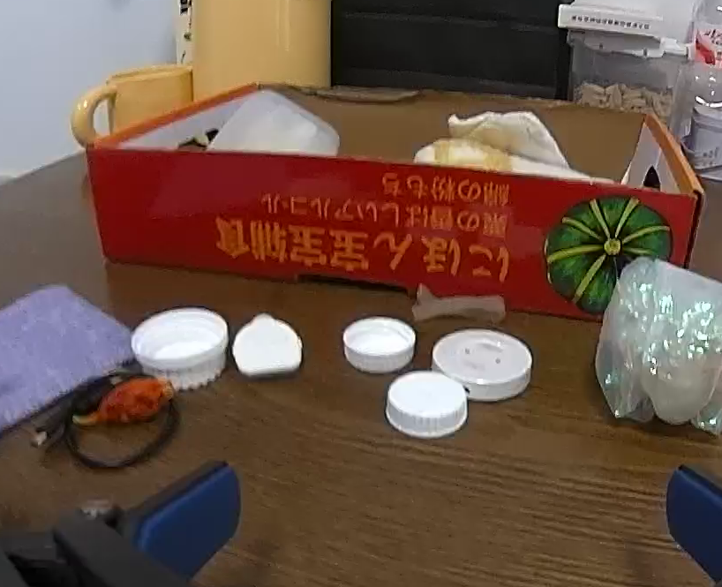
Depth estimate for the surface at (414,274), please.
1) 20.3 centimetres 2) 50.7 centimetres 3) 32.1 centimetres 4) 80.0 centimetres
3
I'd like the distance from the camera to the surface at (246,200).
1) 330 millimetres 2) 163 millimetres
1
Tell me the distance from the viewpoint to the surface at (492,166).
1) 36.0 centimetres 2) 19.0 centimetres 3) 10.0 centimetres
1
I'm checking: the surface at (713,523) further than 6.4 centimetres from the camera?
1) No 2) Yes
2
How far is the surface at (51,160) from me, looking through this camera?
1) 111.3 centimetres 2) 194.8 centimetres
1
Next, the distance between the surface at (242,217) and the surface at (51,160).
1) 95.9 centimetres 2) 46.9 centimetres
1
